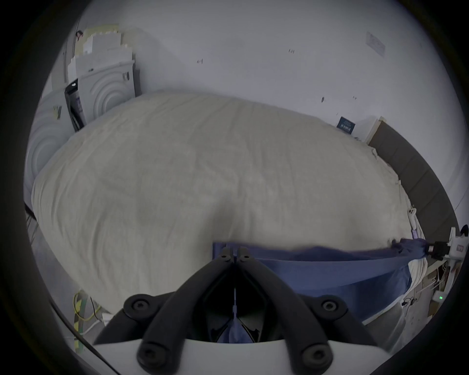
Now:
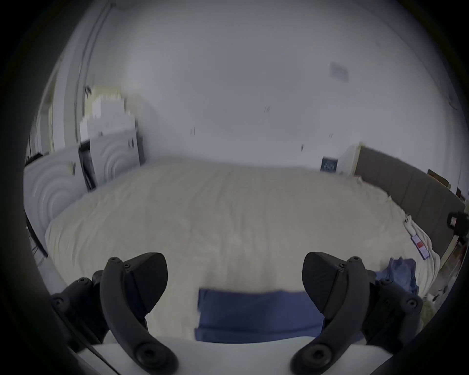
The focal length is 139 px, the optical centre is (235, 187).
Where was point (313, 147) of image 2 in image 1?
[333, 102]
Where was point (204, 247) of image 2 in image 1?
[216, 183]
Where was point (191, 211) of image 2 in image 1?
[197, 139]
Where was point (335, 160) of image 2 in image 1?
[353, 124]
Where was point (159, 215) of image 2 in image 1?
[156, 143]
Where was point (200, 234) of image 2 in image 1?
[211, 166]
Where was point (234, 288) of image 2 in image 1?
[259, 243]
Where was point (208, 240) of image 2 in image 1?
[222, 175]
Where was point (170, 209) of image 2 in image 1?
[170, 136]
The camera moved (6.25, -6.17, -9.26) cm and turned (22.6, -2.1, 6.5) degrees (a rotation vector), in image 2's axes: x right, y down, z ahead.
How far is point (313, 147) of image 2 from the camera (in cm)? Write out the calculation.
Same point in image 1: (333, 102)
Lens distortion: too large to triangulate
Estimated depth ≈ 106.9 cm
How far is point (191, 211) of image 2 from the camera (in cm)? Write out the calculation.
Same point in image 1: (197, 139)
Lens distortion: small
Without the rotation = (197, 139) rotated by (-22.6, 2.1, -6.5) degrees = (202, 200)
Parallax in x = 202 − 191 = 11 px
Pixels from centre = 202 − 235 = -33 px
Depth = (focal length × move right − pixels from centre × move ahead) ÷ parallax = (139 × 6.25 − (-33) × (-9.26)) ÷ 11 = (868.75 − 305.58) ÷ 11 = 563.17 ÷ 11 = 51.2 cm
